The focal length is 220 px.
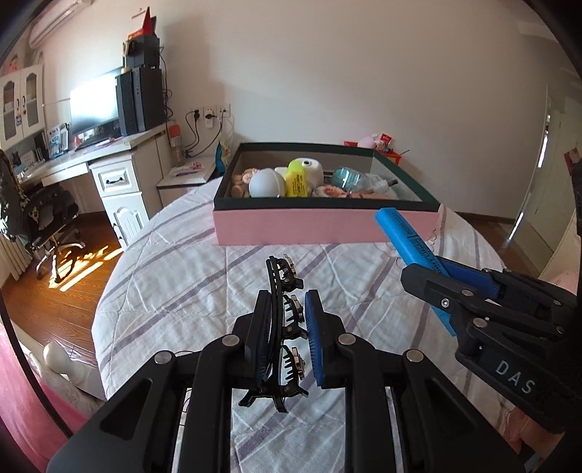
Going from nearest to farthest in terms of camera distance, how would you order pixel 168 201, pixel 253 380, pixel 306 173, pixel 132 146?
pixel 253 380 → pixel 306 173 → pixel 132 146 → pixel 168 201

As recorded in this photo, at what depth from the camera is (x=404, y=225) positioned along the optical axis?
0.143m

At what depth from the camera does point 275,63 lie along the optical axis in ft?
3.399

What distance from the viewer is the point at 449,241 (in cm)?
27.0

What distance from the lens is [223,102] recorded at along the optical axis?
3.798 ft

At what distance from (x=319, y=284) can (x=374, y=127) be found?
57.96 inches

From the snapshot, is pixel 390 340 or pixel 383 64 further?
pixel 383 64

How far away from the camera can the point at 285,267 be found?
136mm

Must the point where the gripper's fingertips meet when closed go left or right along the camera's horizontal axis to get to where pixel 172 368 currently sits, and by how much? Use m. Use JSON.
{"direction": "left", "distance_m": 0.039}

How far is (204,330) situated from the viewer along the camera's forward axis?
0.537 feet

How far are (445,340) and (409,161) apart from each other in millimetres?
1670

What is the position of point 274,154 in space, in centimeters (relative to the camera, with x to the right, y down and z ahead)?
(-2.3, -16.6, 42.0)

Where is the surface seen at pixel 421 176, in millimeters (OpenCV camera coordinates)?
(1104, -509, 1529)

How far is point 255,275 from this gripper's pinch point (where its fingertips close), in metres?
0.091

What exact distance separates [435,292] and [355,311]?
0.309 feet

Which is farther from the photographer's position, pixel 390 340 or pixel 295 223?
pixel 295 223

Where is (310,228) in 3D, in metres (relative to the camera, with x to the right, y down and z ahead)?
(0.027, -0.012, 0.250)

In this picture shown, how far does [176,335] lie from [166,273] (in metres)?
0.076

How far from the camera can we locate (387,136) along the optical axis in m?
1.312

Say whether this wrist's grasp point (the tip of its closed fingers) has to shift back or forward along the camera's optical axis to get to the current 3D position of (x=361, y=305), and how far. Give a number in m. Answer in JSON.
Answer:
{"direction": "forward", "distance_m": 0.061}

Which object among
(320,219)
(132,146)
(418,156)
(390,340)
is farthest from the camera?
(418,156)

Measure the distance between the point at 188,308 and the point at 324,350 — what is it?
0.481 feet

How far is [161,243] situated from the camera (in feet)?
0.805

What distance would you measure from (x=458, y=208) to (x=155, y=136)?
8.382 ft

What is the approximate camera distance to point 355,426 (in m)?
0.041

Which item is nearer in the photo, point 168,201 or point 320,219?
point 320,219

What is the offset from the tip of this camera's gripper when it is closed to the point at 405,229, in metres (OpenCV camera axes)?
(0.083, -0.042, 0.009)
